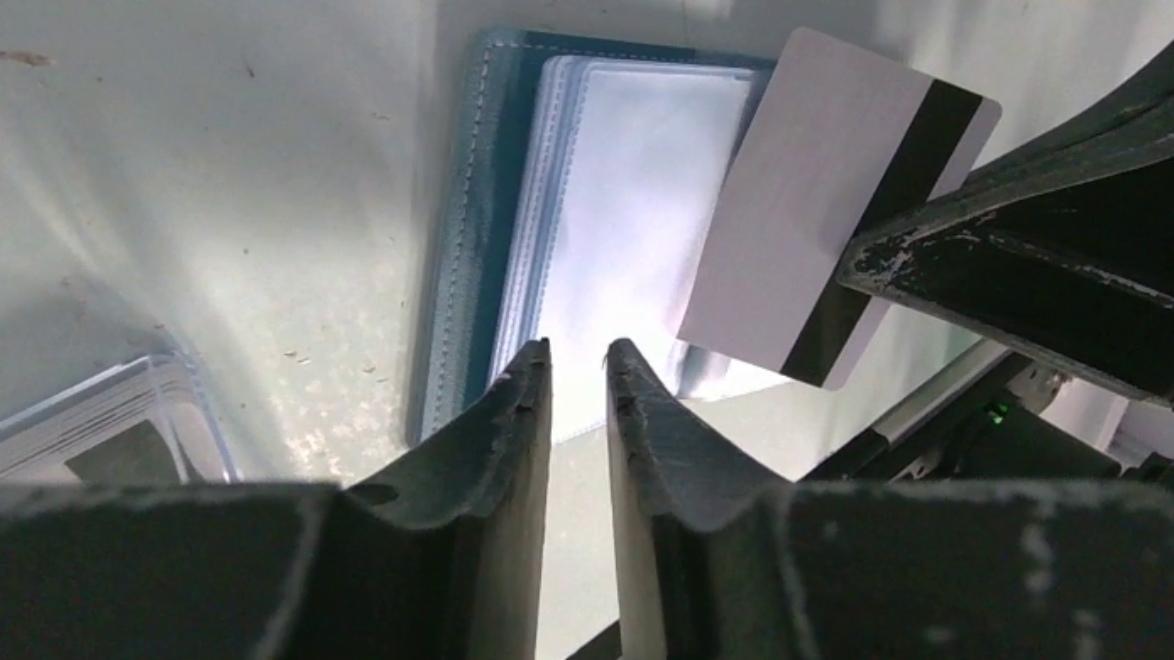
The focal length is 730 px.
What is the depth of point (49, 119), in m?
0.106
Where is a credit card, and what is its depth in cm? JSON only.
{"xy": [833, 205], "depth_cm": 18.2}
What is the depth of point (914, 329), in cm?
31.4
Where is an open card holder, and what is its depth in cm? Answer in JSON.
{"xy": [455, 214], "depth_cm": 15.1}
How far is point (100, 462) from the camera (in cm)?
13.0
